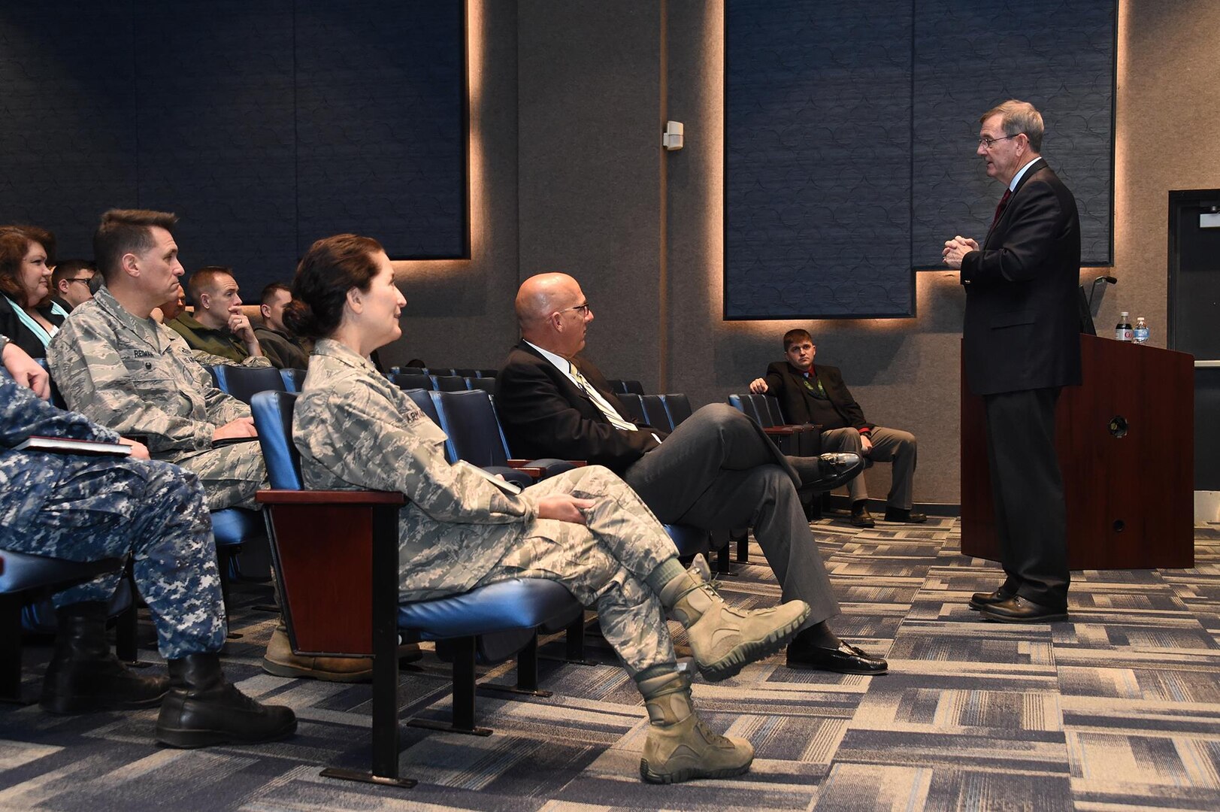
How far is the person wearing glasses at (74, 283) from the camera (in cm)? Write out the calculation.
Endpoints: (69, 259), (69, 314)
Actual span ≈ 25.2 cm
Span in the image = 314 − 259 = 55 px
Focal length ≈ 1080 px
Depth = focal length × actual span / span in the image = 1080 × 25.2 / 55 = 494.8 cm
